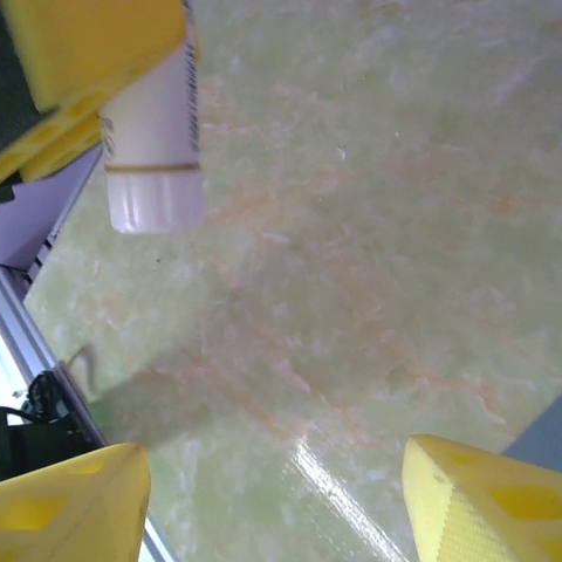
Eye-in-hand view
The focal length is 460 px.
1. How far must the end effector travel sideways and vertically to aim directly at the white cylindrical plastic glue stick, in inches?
1.2 inches to the left; 2.4 inches up
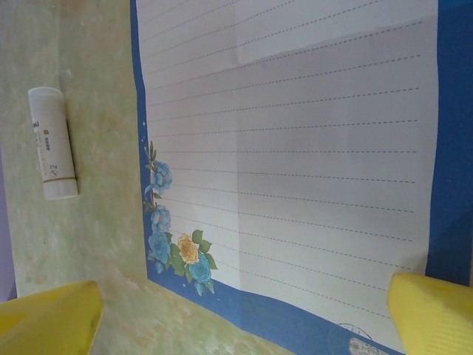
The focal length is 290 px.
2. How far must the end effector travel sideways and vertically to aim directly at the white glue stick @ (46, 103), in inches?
6.6 inches to the left; 1.1 inches up
